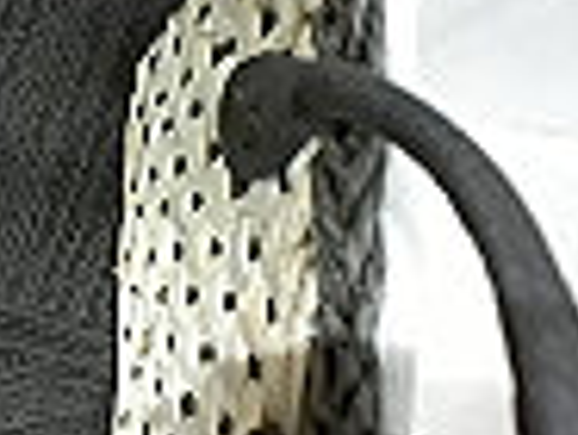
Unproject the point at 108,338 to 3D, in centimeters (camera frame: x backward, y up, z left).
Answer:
(-24.6, -5.5, 8.2)

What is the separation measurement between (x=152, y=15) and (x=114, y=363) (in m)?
0.172

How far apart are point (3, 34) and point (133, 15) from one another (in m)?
0.064

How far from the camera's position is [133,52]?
0.267 m

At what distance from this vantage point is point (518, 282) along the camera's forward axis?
0.327 ft

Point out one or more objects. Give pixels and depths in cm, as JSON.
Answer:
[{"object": "dark loop handle", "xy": [481, 201], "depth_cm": 10.0}]

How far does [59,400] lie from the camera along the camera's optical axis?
0.758 ft

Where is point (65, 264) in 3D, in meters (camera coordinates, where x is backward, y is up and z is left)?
(-0.239, -0.021, 0.100)

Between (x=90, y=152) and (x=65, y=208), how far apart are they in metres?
0.029

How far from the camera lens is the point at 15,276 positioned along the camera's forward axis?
0.227 metres

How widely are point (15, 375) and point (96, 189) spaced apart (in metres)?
0.089

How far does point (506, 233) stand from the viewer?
0.330ft

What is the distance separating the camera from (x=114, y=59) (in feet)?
0.859

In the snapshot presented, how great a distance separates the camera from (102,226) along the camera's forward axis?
0.249 m

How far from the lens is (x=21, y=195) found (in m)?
0.232
